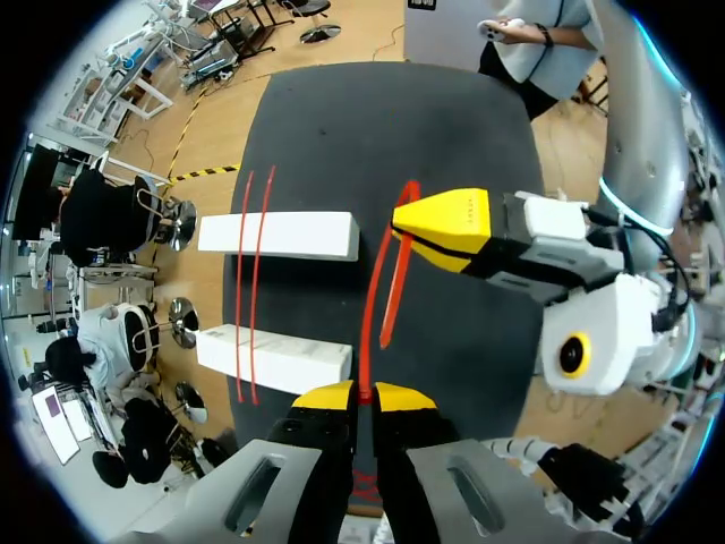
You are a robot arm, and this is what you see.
In this picture, how far from the camera is the tabletop seen at column 452, row 125 (centimetres)? approx. 42.1 centimetres
In this picture, how far from the camera is the spot at column 537, row 163 (centimetres)? approx. 40.3 centimetres
In this picture, how far from the camera is the spot at column 466, row 317 (centimetres)? approx. 42.1 centimetres
In this picture, how far from the camera is the spot at column 355, row 292 (centimetres)? approx. 43.7 centimetres
In this picture, how far from the camera is the spot at column 457, row 160 (centimetres)? approx. 42.1 centimetres
